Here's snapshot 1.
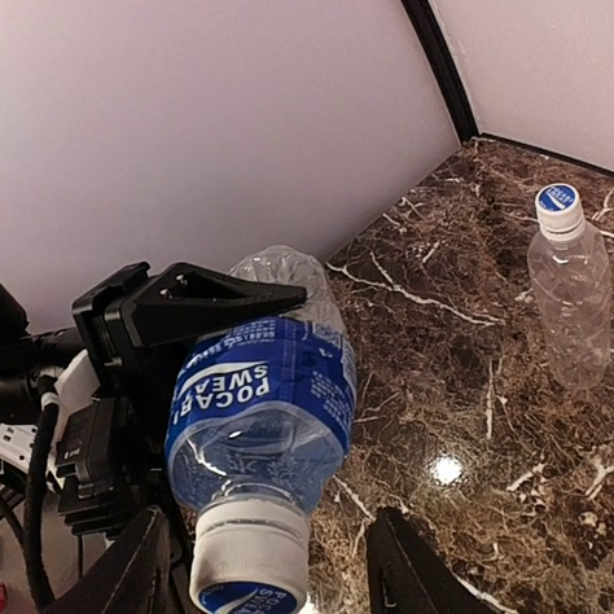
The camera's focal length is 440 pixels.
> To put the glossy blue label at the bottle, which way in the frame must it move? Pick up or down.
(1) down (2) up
2
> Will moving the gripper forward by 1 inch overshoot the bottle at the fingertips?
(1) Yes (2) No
2
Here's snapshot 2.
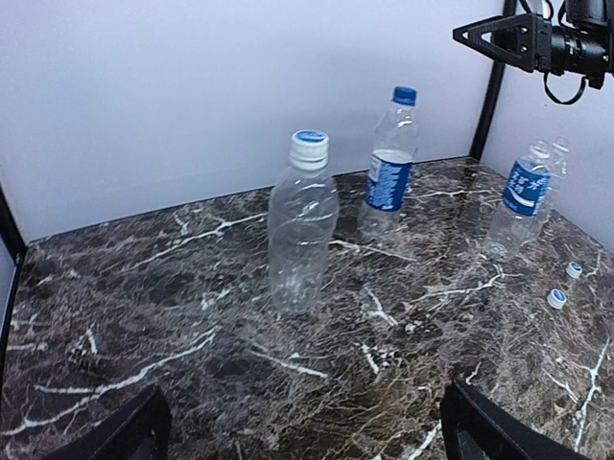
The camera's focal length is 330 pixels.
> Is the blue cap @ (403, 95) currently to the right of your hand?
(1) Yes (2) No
1
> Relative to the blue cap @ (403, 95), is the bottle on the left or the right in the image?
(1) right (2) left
2
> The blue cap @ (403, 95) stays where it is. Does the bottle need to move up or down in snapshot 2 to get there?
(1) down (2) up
2
